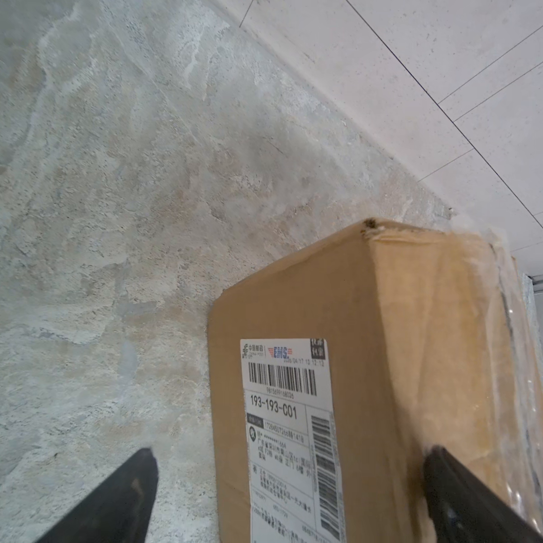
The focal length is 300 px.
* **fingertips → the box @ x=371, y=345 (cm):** 4.4
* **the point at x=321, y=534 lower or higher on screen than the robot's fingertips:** lower
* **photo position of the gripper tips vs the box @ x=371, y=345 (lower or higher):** lower
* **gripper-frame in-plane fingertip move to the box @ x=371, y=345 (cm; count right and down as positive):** [2.8, -2.9]
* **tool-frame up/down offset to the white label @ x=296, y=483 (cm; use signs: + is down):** 4.1
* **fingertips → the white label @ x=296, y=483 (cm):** 4.6
